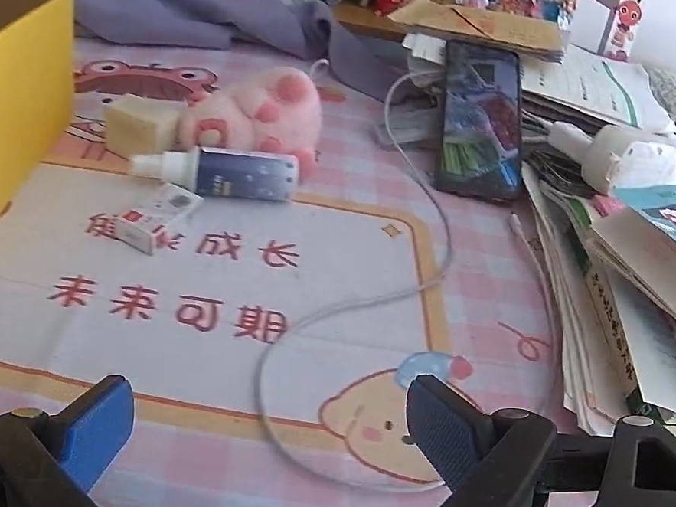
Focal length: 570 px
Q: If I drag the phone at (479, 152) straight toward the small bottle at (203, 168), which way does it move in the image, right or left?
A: left
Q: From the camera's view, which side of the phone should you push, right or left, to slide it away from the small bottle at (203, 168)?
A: left
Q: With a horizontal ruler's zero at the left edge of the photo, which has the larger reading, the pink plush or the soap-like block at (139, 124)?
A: the pink plush
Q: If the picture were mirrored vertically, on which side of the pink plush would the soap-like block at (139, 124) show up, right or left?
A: left
